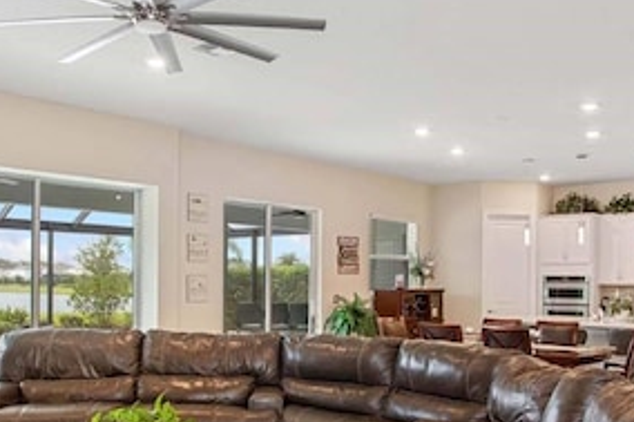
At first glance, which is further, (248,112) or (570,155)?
(570,155)

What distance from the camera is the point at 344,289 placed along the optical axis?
10232 mm

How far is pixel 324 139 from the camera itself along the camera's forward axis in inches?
332

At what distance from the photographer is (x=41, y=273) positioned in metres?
6.84

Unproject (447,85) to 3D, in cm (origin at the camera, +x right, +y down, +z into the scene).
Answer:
(109, -102, 615)

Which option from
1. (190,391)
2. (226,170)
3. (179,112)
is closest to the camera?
(190,391)

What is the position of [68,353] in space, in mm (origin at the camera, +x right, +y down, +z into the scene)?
(-1973, 1137, 5465)

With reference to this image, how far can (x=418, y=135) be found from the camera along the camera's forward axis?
811 cm

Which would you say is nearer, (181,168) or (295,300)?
(181,168)

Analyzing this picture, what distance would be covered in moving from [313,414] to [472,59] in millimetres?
2845

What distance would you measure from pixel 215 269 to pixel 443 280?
15.8 ft

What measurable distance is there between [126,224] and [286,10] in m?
3.96

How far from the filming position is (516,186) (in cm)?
1152

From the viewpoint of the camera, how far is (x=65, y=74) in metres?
5.91

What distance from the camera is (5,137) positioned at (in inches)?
254

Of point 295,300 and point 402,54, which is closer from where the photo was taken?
point 402,54

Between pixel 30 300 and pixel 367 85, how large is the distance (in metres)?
3.77

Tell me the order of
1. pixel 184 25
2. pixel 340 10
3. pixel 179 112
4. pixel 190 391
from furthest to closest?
pixel 179 112 > pixel 190 391 > pixel 340 10 > pixel 184 25

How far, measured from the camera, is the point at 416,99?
662cm

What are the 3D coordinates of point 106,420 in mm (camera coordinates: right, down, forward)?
(-1064, 1058, 3436)

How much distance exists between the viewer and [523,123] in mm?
7506

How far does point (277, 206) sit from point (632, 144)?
4.36 m

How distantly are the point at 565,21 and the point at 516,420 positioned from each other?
2528 mm
